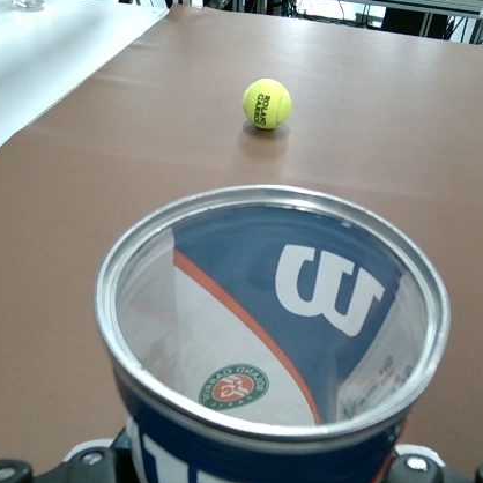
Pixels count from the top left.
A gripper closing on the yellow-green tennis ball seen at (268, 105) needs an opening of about sixty-six millimetres.
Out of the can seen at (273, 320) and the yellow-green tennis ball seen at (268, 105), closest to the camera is the can.
